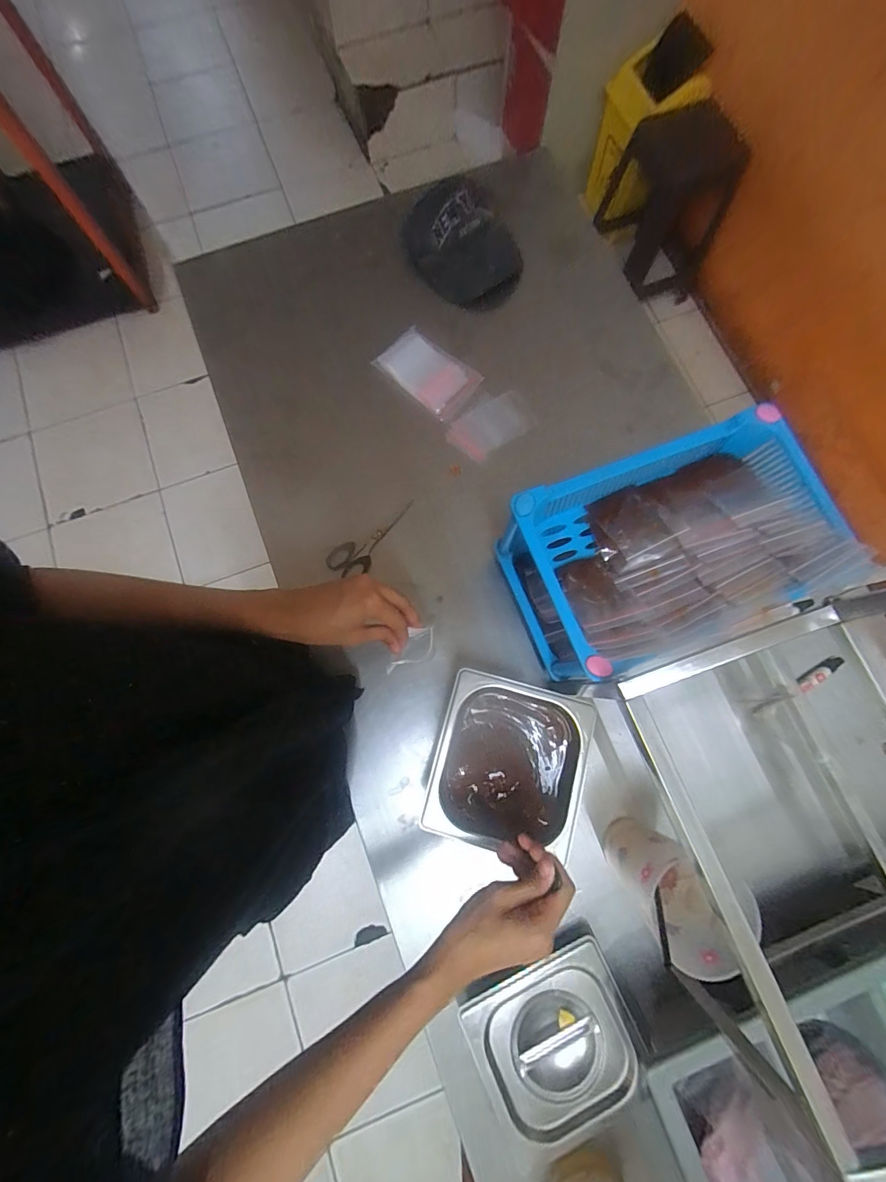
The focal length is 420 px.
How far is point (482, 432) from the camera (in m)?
0.647
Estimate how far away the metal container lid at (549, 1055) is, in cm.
47.0
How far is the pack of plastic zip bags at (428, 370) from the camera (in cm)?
65.0
